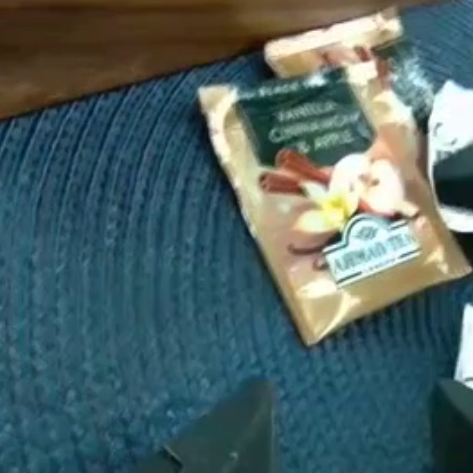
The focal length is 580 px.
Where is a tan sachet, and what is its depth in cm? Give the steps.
Position in the image: (313, 132)
Endpoints: (289, 80), (387, 304)
Size in pixels = √((387 - 289)² + (304 - 80)²) = 244 px
Real size ≈ 7.6 cm
Depth = focal length · real size / size in pixels = 580 · 7.6 / 244 = 18.1 cm
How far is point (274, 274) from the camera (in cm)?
15.8
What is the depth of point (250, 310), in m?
0.151
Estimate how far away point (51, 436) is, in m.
0.114
